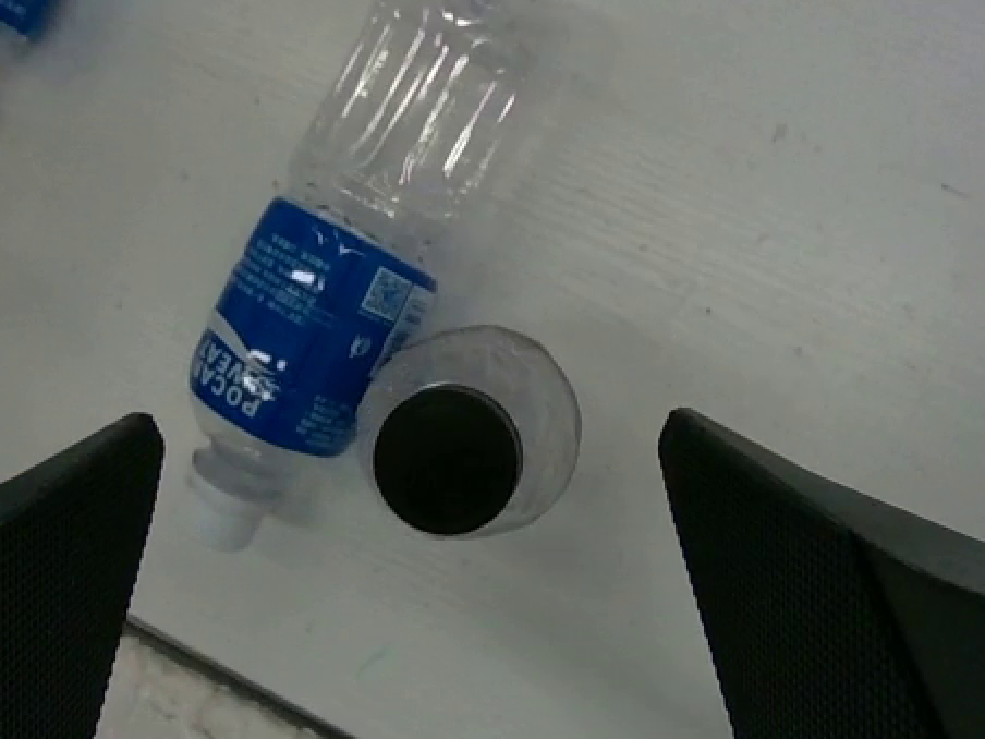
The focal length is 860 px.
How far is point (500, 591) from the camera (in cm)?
31.4
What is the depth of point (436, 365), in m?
0.217
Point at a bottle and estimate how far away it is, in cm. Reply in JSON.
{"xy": [417, 123], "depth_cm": 32.3}
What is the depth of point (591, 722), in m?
0.309
